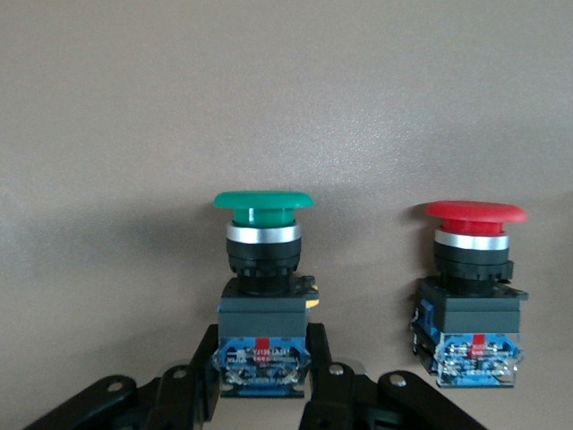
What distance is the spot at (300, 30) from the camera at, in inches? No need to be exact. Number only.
6
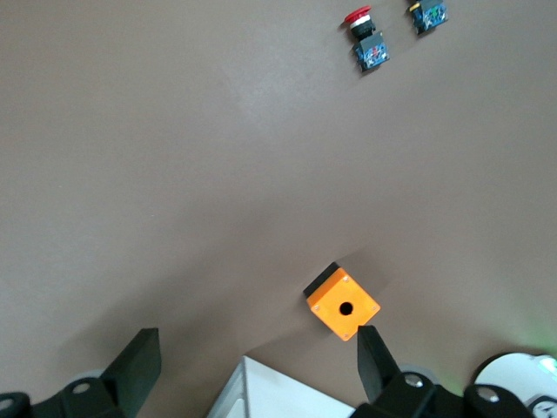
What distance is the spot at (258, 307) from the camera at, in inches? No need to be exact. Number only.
21
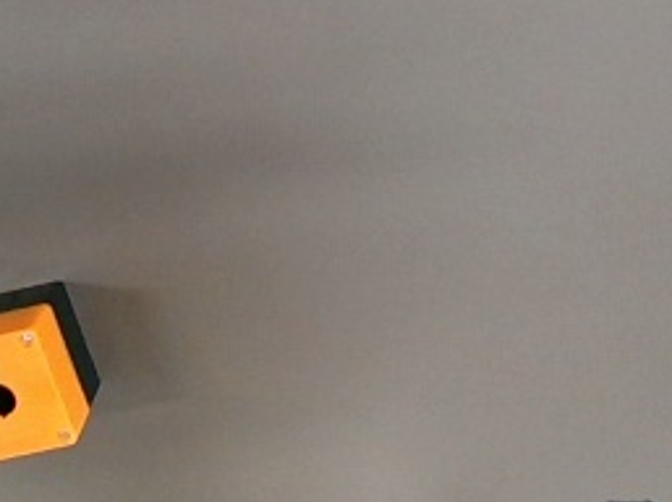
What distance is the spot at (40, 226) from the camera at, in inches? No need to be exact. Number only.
24
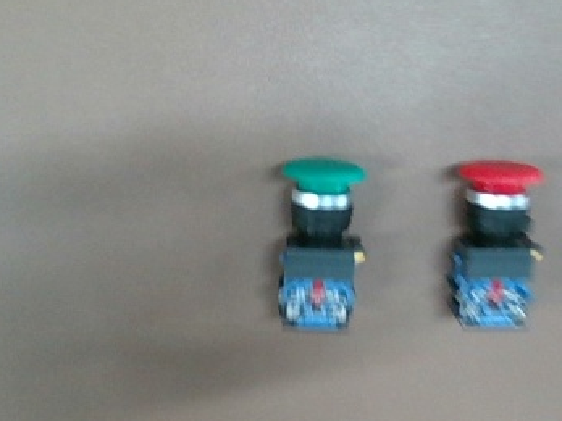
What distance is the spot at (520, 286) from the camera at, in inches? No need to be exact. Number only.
11
